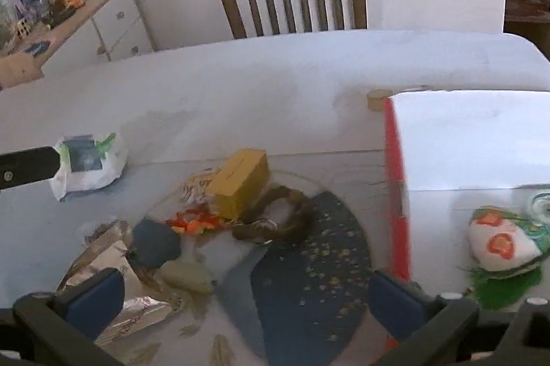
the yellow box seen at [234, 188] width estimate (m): 0.045
